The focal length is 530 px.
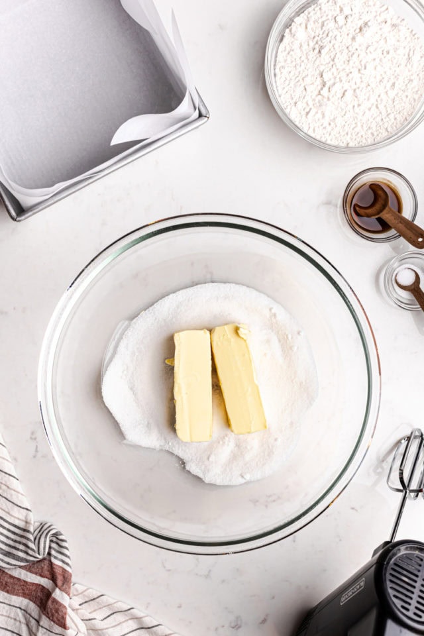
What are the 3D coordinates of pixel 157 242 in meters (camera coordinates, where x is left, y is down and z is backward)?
(0.09, -0.13, -0.88)

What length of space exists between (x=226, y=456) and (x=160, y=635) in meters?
0.34

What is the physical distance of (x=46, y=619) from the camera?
87cm

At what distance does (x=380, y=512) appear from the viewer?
3.03 ft

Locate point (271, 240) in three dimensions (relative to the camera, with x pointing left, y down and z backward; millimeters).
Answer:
(-99, -128, -880)

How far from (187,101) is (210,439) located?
0.53m

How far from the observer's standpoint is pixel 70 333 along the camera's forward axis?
0.89 meters

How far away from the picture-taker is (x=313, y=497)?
0.89 m

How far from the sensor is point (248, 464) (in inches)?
33.1

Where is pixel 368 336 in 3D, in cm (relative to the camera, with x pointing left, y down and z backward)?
(-26, 3, -89)

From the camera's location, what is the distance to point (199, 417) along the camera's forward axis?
80 centimetres

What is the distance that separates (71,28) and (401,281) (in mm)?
704

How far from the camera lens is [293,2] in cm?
88

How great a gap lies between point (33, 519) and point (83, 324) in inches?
13.3

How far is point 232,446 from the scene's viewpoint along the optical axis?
84 centimetres

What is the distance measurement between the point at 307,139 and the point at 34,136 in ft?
1.48

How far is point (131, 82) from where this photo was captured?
89 cm

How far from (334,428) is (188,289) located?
34 cm
